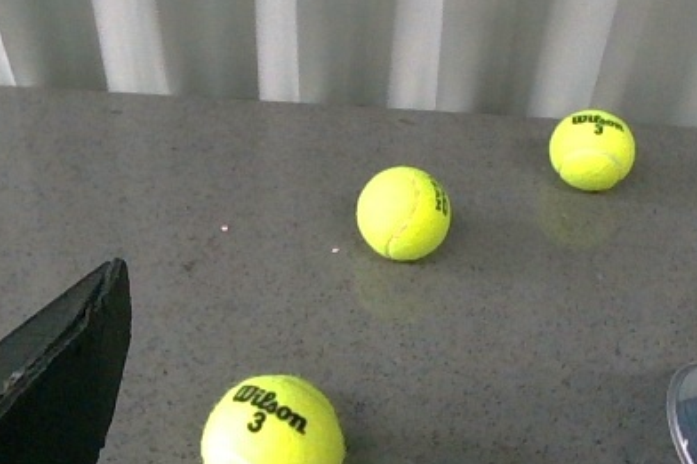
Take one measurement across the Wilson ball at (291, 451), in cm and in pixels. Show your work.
Physical size ~ 6.9 cm
Edges: (200, 451), (345, 451)
Size in pixels = 345 - 200 = 145 px
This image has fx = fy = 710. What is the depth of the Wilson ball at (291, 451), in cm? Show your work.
Depth = focal length * physical size / size in pixels = 710 * 6.9 / 145 = 33.8 cm
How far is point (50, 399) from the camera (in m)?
0.077
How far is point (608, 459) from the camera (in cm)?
38.5
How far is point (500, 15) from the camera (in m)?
0.680
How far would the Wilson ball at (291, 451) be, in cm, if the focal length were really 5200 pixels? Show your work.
Depth = focal length * physical size / size in pixels = 5200 * 6.9 / 145 = 247.4 cm
